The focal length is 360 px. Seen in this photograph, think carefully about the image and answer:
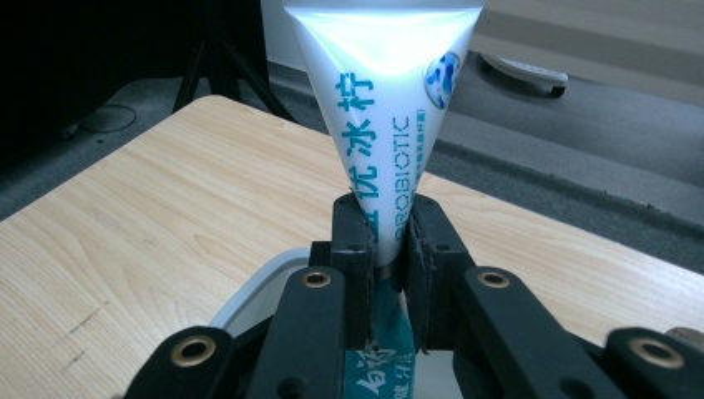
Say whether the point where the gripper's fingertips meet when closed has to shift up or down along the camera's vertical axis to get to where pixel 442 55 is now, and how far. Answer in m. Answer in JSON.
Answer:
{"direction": "up", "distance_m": 0.036}

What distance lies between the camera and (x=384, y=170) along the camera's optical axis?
0.263ft

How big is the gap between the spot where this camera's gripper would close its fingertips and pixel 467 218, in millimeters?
248

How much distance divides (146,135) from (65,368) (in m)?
0.256

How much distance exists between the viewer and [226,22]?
1281 millimetres

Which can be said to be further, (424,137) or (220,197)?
(220,197)

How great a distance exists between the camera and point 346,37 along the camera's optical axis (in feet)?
0.221

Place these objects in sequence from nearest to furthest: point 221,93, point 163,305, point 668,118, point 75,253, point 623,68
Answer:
1. point 163,305
2. point 75,253
3. point 623,68
4. point 221,93
5. point 668,118

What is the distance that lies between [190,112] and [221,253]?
0.224 metres

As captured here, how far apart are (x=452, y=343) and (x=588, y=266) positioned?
290 millimetres

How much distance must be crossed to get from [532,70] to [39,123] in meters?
1.898

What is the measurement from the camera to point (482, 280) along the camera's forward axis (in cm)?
7.1

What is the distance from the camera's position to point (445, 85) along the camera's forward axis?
7.2 centimetres

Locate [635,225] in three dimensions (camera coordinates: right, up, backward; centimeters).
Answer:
(89.6, -7.8, -112.4)

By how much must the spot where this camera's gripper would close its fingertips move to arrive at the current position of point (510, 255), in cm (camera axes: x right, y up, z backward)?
(13.0, -3.9, -19.9)

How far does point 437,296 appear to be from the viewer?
7.8cm

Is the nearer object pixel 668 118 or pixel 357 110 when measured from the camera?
pixel 357 110

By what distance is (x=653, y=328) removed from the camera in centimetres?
27.0

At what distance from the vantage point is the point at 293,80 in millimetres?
1598

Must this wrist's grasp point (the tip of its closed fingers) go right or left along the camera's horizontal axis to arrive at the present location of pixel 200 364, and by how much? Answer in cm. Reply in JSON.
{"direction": "left", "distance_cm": 3.2}

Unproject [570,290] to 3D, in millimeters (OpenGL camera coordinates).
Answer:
(178, -72, -290)

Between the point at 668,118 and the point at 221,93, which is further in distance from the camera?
the point at 668,118

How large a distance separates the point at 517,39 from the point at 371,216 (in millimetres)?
1248

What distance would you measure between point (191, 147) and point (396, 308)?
1.200 feet

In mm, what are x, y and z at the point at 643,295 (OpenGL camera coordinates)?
(237, -76, -289)

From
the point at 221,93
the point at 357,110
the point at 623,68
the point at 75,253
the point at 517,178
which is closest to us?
the point at 357,110

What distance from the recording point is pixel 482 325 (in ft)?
0.205
